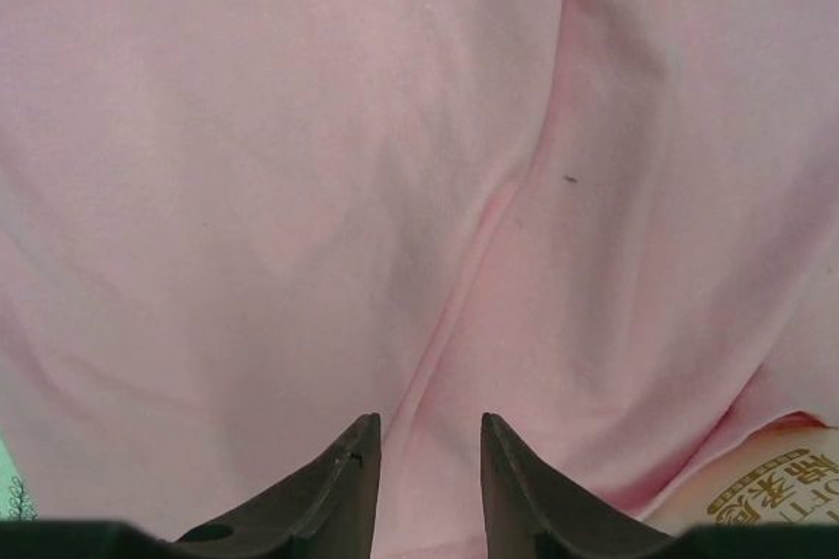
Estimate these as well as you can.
Looking at the image, is the garment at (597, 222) situated on the gripper's left or right?
=> right
How far does the TCP still need to travel forward to reach the level of the garment?
=> 89 mm
